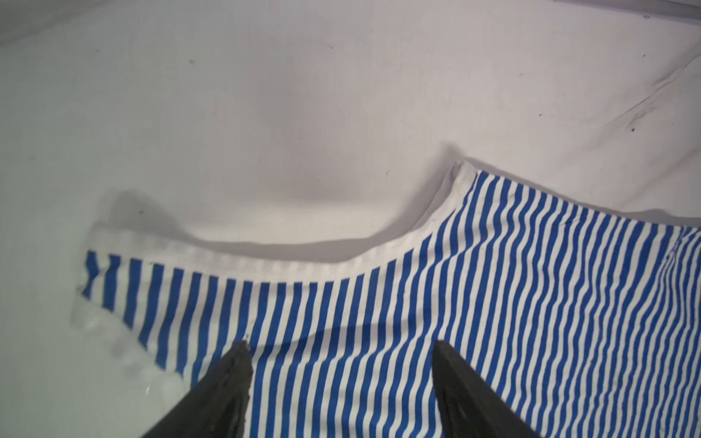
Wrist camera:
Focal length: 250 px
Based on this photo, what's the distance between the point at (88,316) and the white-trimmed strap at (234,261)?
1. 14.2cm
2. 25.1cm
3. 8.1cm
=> 3
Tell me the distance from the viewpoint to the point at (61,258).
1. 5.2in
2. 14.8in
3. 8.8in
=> 1
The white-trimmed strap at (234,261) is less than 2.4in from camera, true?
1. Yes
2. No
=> 2
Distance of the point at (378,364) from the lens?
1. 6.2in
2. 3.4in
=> 1
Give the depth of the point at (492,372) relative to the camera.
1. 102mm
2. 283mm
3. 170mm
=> 3
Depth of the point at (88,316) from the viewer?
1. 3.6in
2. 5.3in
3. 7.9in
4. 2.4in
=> 2
